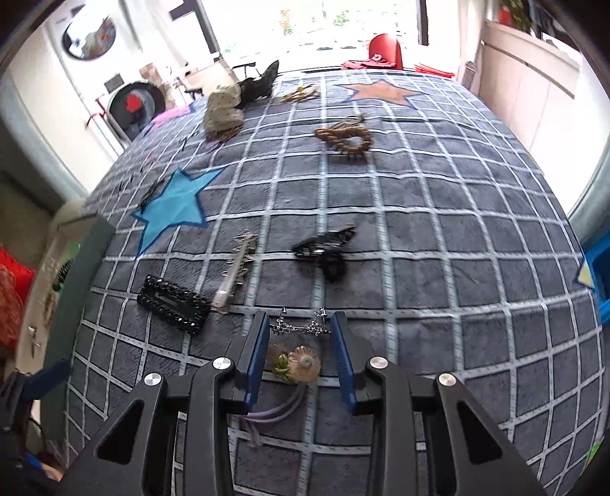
The distance between the lens and the checked blanket at <439, 267> is 0.134 metres.
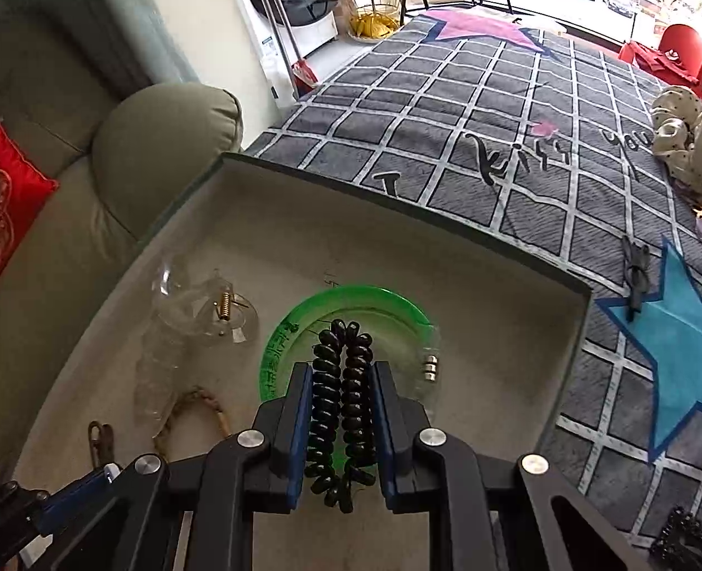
The distance between the lens and the spot at pixel <168, 433> is 0.138 metres.
